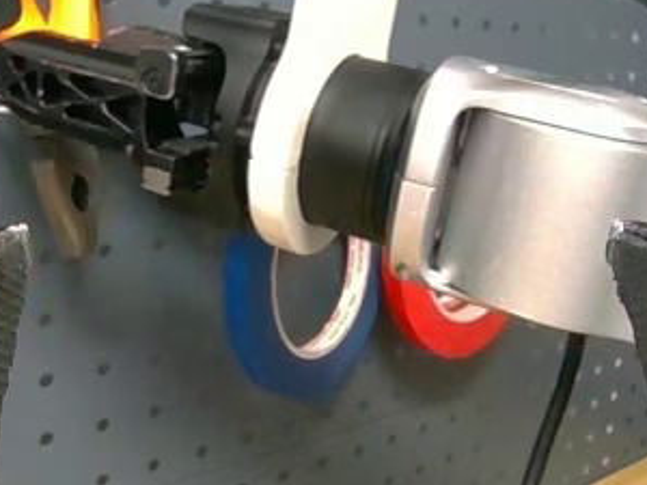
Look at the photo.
[request] What distance separates pixel x=501, y=48 from the camera? Round it.
[reply] 47 cm
[request] Pixel x=160, y=432 and pixel x=557, y=173: which of them is farther from the lens?
[reply] pixel x=160, y=432
[request] Which one is farther, camera-wise: pixel x=208, y=98 or pixel x=65, y=430?
[reply] pixel x=65, y=430
[request] Let me know the depth of pixel x=557, y=16. Round it.
[reply] 50 cm
[request] Checking: how far is pixel x=274, y=345 from pixel x=160, y=432? Round it.
[reply] 6 cm
[request] How far do you reckon pixel x=501, y=48 is from pixel x=65, y=430? Round it.
[reply] 30 cm
[request] How far off is pixel x=274, y=345 from whoever took this picture? Round it.
[reply] 37 cm
[request] Pixel x=557, y=173 is how far from pixel x=557, y=16? Round it.
[reply] 34 cm
